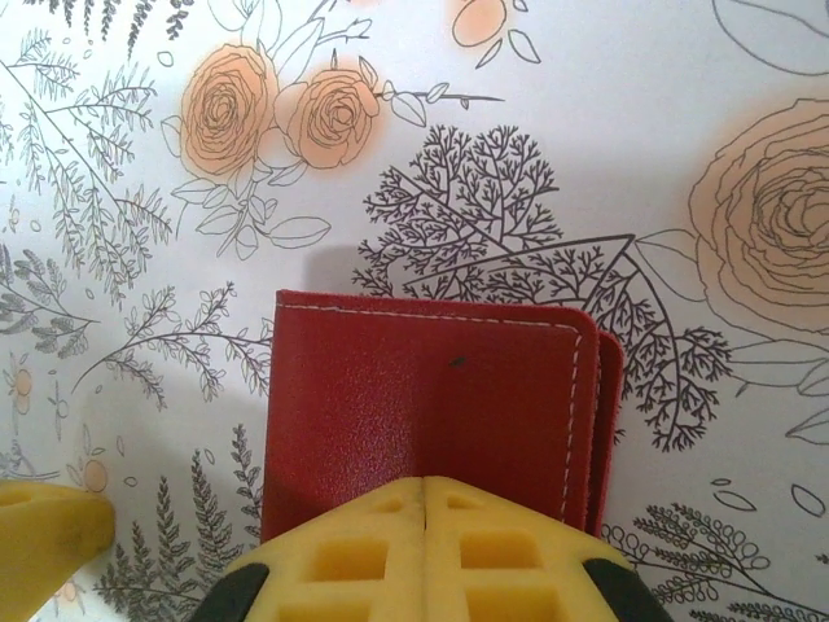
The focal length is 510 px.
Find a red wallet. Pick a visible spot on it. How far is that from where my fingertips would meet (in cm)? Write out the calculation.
Where the fingertips would meet: at (424, 503), depth ≈ 9.3 cm
Red wallet: at (494, 398), depth ≈ 9.2 cm
Forward = object depth − fingertip depth = 9.2 − 9.3 = -0.1 cm
Right of the fingertips ≈ 1.3 cm
Down from the fingertips ≈ -2.0 cm
Total distance = √(forward² + right² + down²) = √((-0.1)² + 1.3² + (-2.0)²) = 2.4 cm
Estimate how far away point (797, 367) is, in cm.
8.3
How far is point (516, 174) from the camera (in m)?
0.107
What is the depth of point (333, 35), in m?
0.131
